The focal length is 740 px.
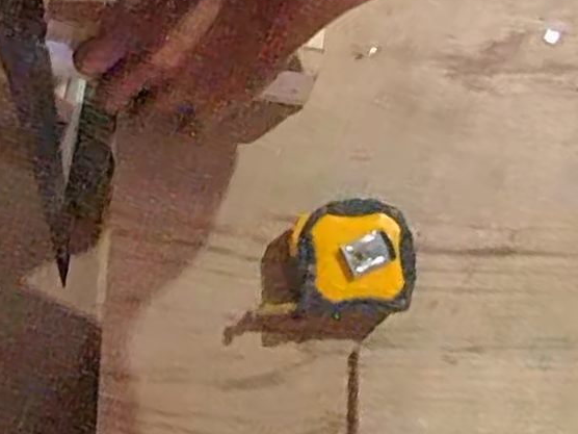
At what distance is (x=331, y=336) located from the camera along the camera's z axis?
0.517m

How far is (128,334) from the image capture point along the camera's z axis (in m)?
0.514

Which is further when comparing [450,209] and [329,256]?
[450,209]

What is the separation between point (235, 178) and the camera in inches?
21.02

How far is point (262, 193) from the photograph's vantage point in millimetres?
534

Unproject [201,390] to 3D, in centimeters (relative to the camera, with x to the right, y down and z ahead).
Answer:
(-6.1, 12.1, 51.0)

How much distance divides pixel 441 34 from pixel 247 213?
0.644 ft

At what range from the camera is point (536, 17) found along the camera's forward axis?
0.595 metres

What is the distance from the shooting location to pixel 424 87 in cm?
56.6

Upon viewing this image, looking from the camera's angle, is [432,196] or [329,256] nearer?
[329,256]

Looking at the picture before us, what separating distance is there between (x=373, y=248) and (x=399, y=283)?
0.093ft

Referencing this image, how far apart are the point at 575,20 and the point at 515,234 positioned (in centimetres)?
17.6

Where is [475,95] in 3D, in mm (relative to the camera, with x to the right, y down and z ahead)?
(136, -89, 575)

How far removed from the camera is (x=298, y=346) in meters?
0.520

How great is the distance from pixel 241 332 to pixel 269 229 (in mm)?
76

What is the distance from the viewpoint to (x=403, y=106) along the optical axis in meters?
0.561

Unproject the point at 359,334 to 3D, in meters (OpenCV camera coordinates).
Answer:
(0.048, 0.082, 0.522)

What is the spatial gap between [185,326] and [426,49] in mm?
269

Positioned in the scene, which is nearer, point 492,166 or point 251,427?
point 251,427

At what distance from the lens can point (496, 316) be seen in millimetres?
545

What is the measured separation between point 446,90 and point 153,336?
11.02 inches
